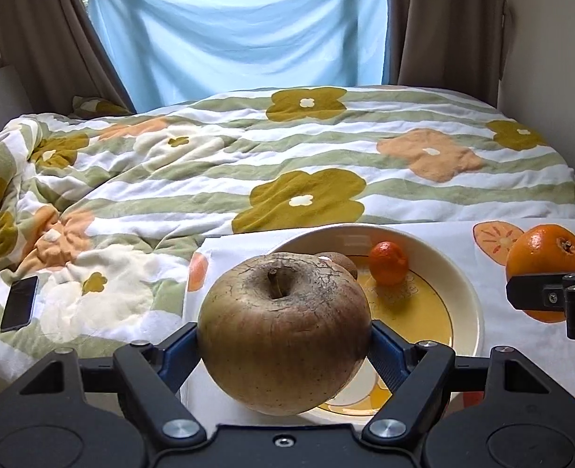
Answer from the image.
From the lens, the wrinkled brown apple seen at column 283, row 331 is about 10.9cm away.
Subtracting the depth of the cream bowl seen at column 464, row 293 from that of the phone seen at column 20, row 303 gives 27.4cm.
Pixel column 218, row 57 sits 135.2cm from the camera.
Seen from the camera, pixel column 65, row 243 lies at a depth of 67.8cm.
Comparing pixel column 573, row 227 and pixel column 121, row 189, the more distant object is pixel column 121, row 189.
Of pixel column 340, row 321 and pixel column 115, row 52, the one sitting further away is pixel column 115, row 52.
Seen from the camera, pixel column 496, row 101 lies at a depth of 128.5cm.
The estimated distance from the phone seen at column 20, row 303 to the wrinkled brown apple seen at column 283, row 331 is 68.5cm.
